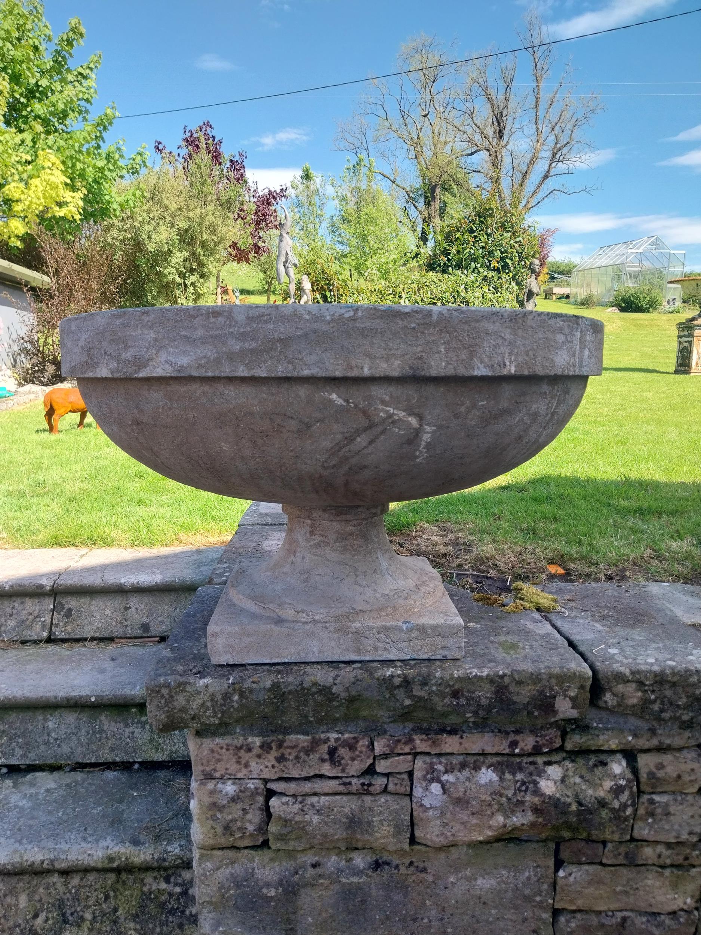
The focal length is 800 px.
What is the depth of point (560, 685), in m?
1.369
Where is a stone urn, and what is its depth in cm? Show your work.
Location: (330, 443)
Endpoints: (105, 432), (543, 447)
Span in the image = √((543 - 105)² + (447 - 432)²) = 438 px
Physical span ≈ 69.7 cm
Depth = focal length × physical span / span in the image = 800 × 69.7 / 438 = 127.3 cm
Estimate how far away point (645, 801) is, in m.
1.393
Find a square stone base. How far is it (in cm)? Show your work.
Location: (332, 637)
Endpoints: (206, 638), (463, 635)
Span in the image = √((463 - 206)² + (638 - 635)²) = 257 px
Physical span ≈ 45.0 cm
Depth = focal length × physical span / span in the image = 800 × 45.0 / 257 = 140.1 cm
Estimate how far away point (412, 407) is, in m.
1.209
